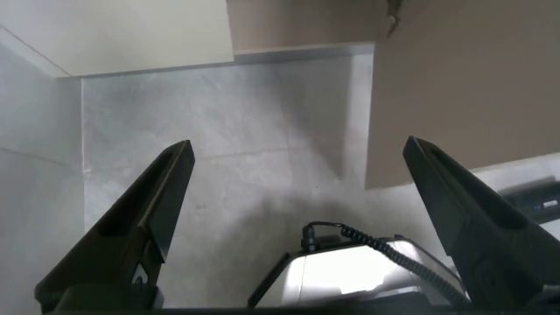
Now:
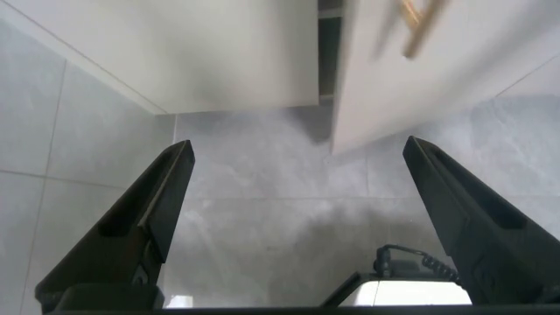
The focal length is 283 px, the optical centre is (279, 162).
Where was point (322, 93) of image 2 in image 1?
[234, 49]
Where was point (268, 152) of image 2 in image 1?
[189, 114]
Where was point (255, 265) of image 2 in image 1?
[187, 225]
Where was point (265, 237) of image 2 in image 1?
[194, 197]
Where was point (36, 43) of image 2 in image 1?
out of view
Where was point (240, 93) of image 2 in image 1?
[152, 46]
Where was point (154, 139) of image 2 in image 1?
[57, 104]
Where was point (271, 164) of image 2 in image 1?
[193, 125]
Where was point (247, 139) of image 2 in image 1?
[165, 102]
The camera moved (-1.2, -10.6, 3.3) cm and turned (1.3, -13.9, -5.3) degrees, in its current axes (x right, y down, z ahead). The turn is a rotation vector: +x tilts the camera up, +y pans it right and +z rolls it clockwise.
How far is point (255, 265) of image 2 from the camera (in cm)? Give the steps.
In image 1: (187, 225)
Lens distortion: small
Corrected for the turn = (187, 225) rotated by (-1.3, 13.9, 5.3) degrees = (253, 223)
Shift in y = 223 − 265 = -42 px
Pixels from centre = 223 − 162 = 61 px
Depth = (focal length × move down − pixels from centre × move ahead) / shift = (283 × (-10.6) − 61 × 3.3) / (-42) = (-2999.8 − 201.3) / (-42) = -3201.1 / (-42) = 76.2 cm
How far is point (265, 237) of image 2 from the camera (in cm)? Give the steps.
In image 1: (194, 197)
Lens distortion: small
Corrected for the turn = (194, 197) rotated by (-1.3, 13.9, 5.3) degrees = (262, 197)
Shift in y = 197 − 237 = -40 px
Pixels from centre = 197 − 162 = 35 px
Depth = (focal length × move down − pixels from centre × move ahead) / shift = (283 × (-10.6) − 35 × 3.3) / (-40) = (-2999.8 − 115.5) / (-40) = -3115.3 / (-40) = 77.9 cm
